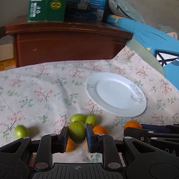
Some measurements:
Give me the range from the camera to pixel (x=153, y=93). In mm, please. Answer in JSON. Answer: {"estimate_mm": 423}
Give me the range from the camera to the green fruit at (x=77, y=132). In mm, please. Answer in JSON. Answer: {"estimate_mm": 136}
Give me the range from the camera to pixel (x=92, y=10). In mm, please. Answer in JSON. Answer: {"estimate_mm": 555}
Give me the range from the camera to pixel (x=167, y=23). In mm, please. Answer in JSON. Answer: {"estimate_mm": 965}
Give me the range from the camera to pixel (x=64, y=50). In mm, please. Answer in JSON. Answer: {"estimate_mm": 435}
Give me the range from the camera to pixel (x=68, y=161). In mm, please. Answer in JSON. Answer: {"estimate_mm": 197}
